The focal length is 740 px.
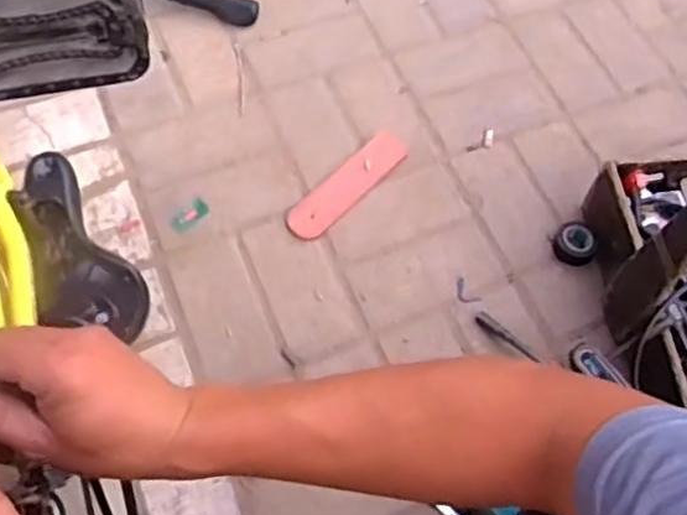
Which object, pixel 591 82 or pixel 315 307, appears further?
pixel 591 82

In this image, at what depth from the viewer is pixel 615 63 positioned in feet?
3.509

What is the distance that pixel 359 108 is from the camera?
1.033m

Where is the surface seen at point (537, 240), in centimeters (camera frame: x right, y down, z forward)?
(25.3, -2.2, 95.2)

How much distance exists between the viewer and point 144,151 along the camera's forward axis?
0.994m

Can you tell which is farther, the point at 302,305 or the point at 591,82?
the point at 591,82

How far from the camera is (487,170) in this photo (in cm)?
99.5

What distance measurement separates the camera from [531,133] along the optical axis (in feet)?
3.352

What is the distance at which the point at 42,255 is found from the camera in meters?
0.795

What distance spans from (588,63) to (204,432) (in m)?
0.873

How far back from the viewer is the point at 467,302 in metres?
0.908

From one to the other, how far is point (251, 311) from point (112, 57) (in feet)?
1.792

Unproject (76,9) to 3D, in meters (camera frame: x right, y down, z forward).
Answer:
(-0.123, -0.115, 0.350)

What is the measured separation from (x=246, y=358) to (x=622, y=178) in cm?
49.2

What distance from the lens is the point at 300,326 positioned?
89.0 centimetres

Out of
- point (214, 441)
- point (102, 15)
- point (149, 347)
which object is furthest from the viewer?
point (149, 347)

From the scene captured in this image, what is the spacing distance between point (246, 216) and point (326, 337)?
0.627 ft

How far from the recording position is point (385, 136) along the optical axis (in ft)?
3.291

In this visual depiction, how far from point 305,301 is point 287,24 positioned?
0.452 meters

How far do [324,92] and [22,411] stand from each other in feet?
2.406

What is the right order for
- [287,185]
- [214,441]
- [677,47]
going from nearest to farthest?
[214,441] → [287,185] → [677,47]

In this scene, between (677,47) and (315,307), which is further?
(677,47)

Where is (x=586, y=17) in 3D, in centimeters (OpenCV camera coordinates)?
(37.3, -36.9, 110.6)
